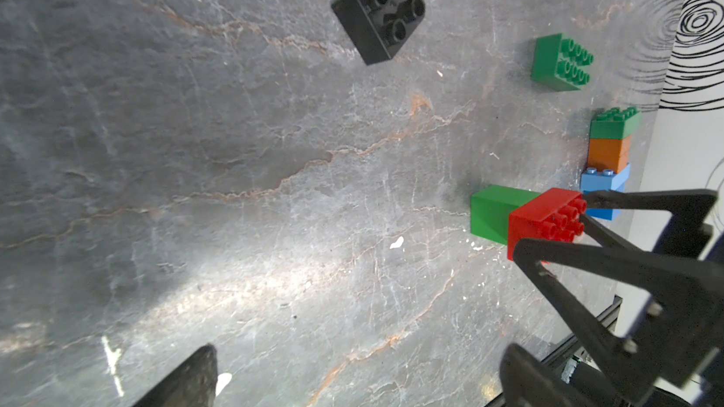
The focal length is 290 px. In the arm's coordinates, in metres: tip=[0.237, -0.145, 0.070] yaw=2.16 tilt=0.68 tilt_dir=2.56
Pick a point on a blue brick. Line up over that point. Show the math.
Blue brick: at (596, 180)
Where the gripper would land: (280, 278)
Offset right in the picture ≈ 0.389 m
Offset up in the picture ≈ 0.005 m
Picture right, in the arm's axes = (cos(yaw), sin(yaw)) = (cos(2.16), sin(2.16)) = (-0.556, 0.831)
Picture up, in the arm's axes = (-sin(yaw), cos(yaw)) = (-0.831, -0.556)
Move = offset right × picture right + offset up × picture up = 0.389 × (-0.556, 0.831) + 0.005 × (-0.831, -0.556) = (-0.220, 0.320) m
New position = tip + move = (0.237, -0.145) + (-0.220, 0.320) = (0.017, 0.175) m
Distance to move = √((-0.220)² + 0.320²) = 0.388 m
Already lined up (within 0.02 m)? 0.388 ≥ 0.02, so no
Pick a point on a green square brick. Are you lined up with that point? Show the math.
Green square brick: at (614, 124)
Where the gripper would land: (280, 278)
Offset right in the picture ≈ 0.395 m
Offset up in the picture ≈ 0.067 m
Picture right, in the arm's axes = (cos(yaw), sin(yaw)) = (cos(2.16), sin(2.16)) = (-0.556, 0.831)
Picture up, in the arm's axes = (-sin(yaw), cos(yaw)) = (-0.831, -0.556)
Move = offset right × picture right + offset up × picture up = 0.395 × (-0.556, 0.831) + 0.067 × (-0.831, -0.556) = (-0.275, 0.291) m
New position = tip + move = (0.237, -0.145) + (-0.275, 0.291) = (-0.038, 0.146) m
Distance to move = √((-0.275)² + 0.291²) = 0.400 m
Lined up (within 0.02 m)? 0.400 ≥ 0.02, so no
